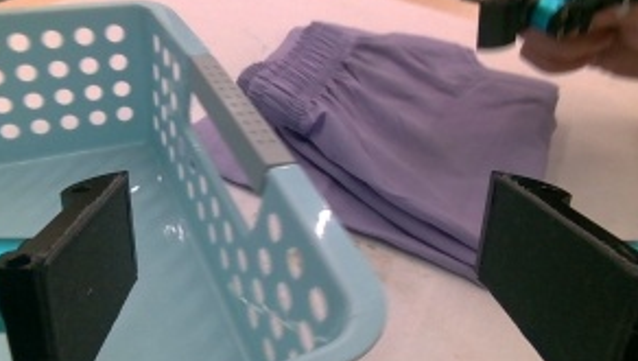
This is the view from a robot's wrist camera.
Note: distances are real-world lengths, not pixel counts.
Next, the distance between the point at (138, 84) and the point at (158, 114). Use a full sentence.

The distance from the point at (138, 84) to the point at (158, 114) is 0.9 inches.

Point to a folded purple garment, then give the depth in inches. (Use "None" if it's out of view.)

(414, 141), 11.9 inches

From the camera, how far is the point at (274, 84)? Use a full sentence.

From where the picture was taken, the point at (274, 84) is about 11.5 inches away.

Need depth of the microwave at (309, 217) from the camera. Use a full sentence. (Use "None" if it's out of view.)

None

